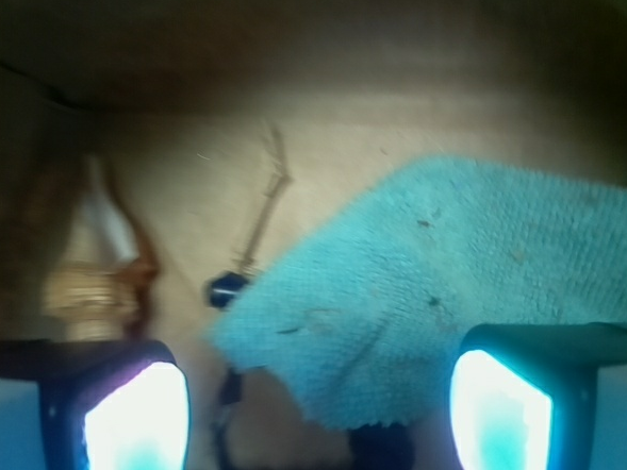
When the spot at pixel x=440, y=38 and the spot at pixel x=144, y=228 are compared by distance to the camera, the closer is the spot at pixel x=440, y=38.
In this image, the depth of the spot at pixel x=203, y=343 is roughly 121 millimetres.
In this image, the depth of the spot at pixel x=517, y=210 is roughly 104 millimetres.
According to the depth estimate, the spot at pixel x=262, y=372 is 116 millimetres from the camera.
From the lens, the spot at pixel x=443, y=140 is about 119 millimetres away.
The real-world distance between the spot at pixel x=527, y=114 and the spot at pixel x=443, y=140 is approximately 29 millimetres.
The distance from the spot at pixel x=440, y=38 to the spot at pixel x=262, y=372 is 122 millimetres.
